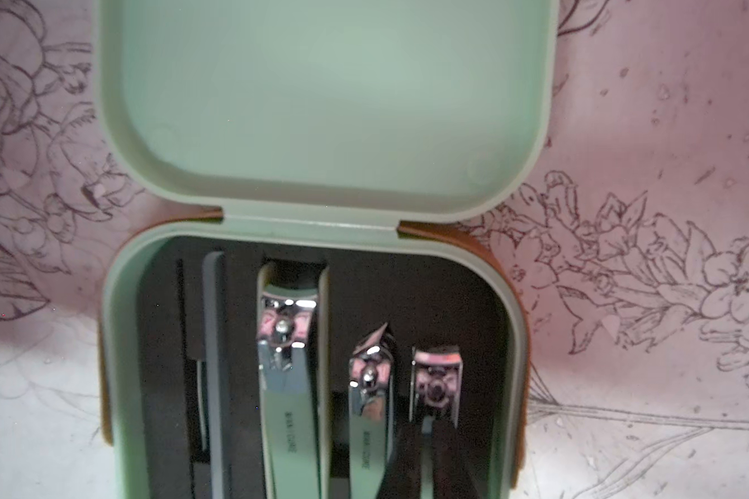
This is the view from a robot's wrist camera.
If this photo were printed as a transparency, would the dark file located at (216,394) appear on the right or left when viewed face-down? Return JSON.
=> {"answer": "right"}
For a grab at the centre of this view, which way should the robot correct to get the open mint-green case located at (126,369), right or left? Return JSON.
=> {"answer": "left"}
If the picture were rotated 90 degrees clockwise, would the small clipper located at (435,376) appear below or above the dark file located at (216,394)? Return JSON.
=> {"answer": "below"}
